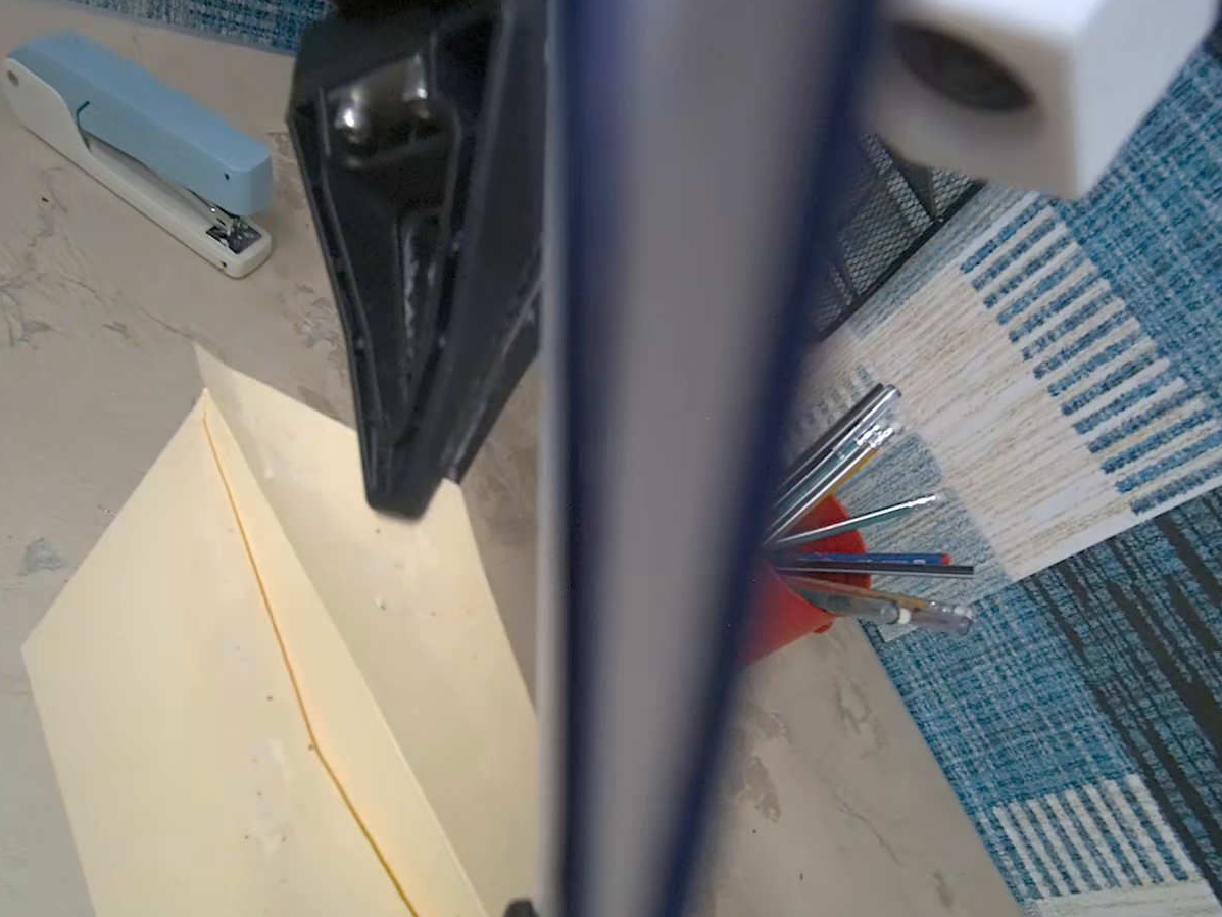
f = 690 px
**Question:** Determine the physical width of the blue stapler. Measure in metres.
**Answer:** 0.072

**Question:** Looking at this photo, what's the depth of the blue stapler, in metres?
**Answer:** 0.396

